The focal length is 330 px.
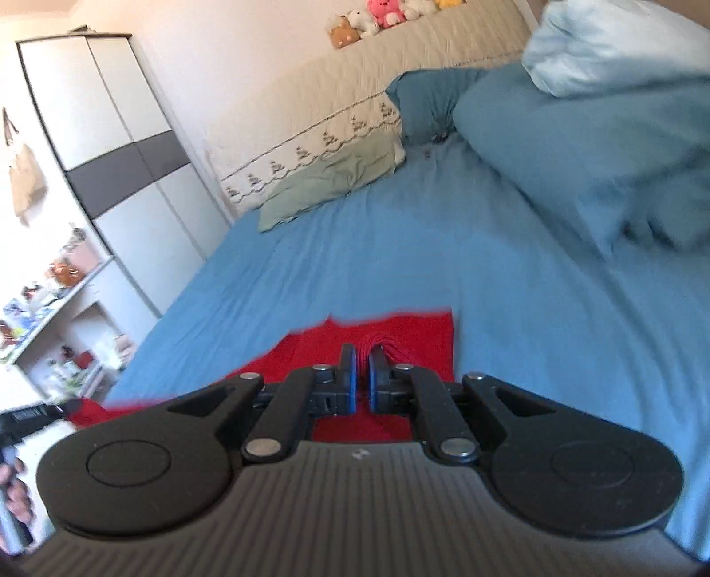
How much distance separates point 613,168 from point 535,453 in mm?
441

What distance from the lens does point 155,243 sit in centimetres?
135.6

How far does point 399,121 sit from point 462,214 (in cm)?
89.4

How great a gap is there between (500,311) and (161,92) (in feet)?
6.707

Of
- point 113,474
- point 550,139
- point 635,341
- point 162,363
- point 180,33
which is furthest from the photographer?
point 180,33

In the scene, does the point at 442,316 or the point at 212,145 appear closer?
the point at 442,316

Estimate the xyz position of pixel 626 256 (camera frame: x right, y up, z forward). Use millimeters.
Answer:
(365, 36, 341)

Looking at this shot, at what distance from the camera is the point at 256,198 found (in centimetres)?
158.7

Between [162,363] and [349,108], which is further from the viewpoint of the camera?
[349,108]

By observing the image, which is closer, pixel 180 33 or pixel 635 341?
pixel 635 341

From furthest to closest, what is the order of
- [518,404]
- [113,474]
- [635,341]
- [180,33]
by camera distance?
[180,33], [635,341], [518,404], [113,474]

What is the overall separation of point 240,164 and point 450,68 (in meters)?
1.106

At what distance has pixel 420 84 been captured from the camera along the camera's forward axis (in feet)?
4.046

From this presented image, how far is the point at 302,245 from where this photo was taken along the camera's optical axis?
1014 mm

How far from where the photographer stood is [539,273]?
0.432m

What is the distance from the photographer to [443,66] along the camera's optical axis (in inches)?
49.32

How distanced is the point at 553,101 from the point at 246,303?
2.784 ft

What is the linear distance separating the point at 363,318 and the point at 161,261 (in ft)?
4.074

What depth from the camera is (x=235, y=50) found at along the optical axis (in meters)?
1.337

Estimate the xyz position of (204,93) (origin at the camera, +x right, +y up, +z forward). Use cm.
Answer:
(-83.4, 102.5, 144.2)

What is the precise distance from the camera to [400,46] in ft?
4.054

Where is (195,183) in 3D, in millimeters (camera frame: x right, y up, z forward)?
(-928, 565, 1668)

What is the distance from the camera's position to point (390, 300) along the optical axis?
56.7cm
